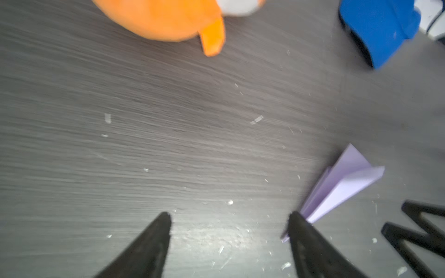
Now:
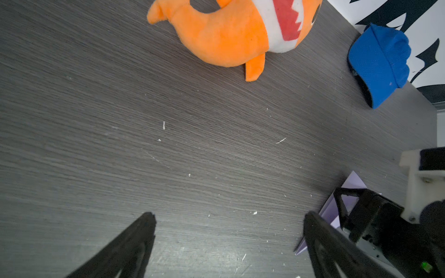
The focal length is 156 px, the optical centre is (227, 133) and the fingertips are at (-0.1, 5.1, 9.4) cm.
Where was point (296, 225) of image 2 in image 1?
[281, 211]
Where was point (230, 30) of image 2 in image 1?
out of view
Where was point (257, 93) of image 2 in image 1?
[221, 69]
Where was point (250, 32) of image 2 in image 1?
out of view
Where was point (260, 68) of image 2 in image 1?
[220, 37]
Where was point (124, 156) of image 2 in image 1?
[65, 157]
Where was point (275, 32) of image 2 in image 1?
out of view
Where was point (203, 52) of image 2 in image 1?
[135, 25]
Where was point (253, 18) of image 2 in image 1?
out of view
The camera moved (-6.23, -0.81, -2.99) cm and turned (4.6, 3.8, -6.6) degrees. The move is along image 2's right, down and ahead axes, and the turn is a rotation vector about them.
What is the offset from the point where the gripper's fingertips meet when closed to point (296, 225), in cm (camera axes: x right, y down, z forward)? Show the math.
Same point in image 1: (281, 211)
Lens distortion: small
With the camera's turn undone = (281, 211) rotated by (-4.6, -3.8, 6.6) degrees = (262, 231)
Parallax in x = 262 - 296 = -34 px
Pixels from centre = 262 - 227 = 35 px
Depth = (focal length * move right - pixels from centre * move ahead) / parallax = (156 * (-6.23) - 35 * (-2.99)) / (-34) = (-971.88 - (-104.65)) / (-34) = -867.23 / (-34) = 25.5 cm
Right of the camera ≈ 11.2 cm
Down from the camera ≈ 14.2 cm
Offset = (right, down, depth) - fingertips = (11.2, 14.2, 25.5) - (-0.1, 5.1, 9.4) = (11.3, 9.1, 16.1) cm
Between the fingers? no
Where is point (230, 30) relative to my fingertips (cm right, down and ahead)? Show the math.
Same point in image 1: out of view, so can't triangulate
Depth by eye ≈ 18.0 cm
Right of the camera ≈ 0.3 cm
Down from the camera ≈ -11.0 cm
Offset = (right, down, depth) - fingertips = (0.3, -11.0, 18.0) - (-0.1, 5.1, 9.4) = (0.4, -16.1, 8.6) cm
Between the fingers? no
